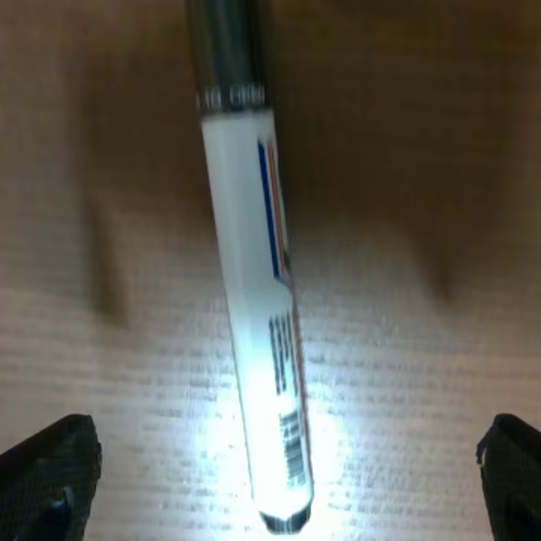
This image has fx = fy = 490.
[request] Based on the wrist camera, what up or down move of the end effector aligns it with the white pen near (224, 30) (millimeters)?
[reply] Looks like 72 millimetres up.
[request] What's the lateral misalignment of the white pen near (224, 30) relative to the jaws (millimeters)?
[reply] That's 10 millimetres left.
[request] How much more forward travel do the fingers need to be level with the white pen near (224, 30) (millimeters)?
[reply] 32 millimetres more.
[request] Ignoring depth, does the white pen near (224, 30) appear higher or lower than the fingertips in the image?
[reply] The white pen near (224, 30) is higher in the image.
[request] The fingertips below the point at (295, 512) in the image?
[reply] No.
